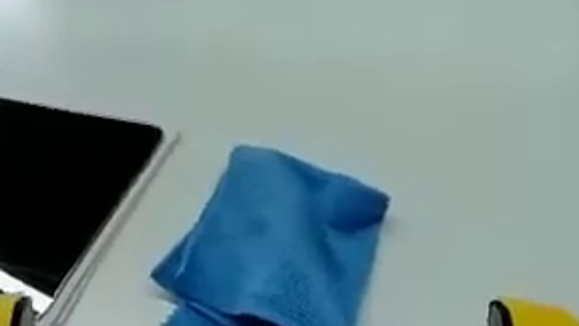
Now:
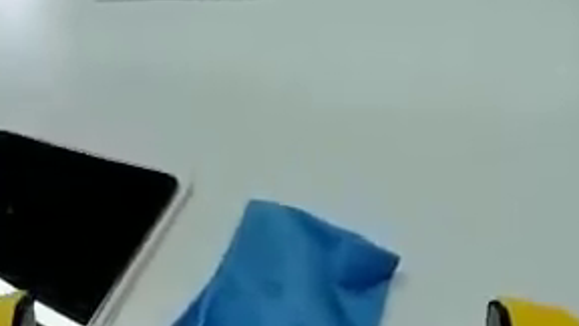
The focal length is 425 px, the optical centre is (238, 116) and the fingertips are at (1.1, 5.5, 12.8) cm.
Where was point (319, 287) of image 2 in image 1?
[307, 228]
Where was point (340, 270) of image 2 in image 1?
[329, 210]
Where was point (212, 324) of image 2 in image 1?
[194, 269]
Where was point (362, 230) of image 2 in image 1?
[351, 173]
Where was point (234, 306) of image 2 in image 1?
[217, 251]
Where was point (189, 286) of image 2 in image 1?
[172, 232]
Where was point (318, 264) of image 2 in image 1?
[306, 205]
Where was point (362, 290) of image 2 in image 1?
[353, 232]
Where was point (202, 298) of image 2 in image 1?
[184, 244]
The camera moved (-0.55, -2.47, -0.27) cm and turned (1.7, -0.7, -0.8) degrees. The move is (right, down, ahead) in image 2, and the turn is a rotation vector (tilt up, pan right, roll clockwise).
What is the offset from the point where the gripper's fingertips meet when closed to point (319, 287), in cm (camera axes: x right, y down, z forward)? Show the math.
In image 1: (307, 228)
Lens distortion: too large to triangulate
Estimated depth ≈ 18.6 cm
Right of the camera ≈ 3.8 cm
Down from the camera ≈ 8.1 cm
From the fingertips = (right, down, depth) − fingertips = (3.8, 8.1, 18.6) − (1.1, 5.5, 12.8) = (2.7, 2.6, 5.8) cm
Would the fingertips close on that exact spot? no
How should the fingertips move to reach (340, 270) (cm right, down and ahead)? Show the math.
In image 1: (329, 210)
Lens distortion: too large to triangulate
Estimated depth ≈ 19.5 cm
Right of the camera ≈ 5.0 cm
Down from the camera ≈ 7.6 cm
From the fingertips = (right, down, depth) − fingertips = (5.0, 7.6, 19.5) − (1.1, 5.5, 12.8) = (3.9, 2.1, 6.7) cm
Would the fingertips close on that exact spot? no
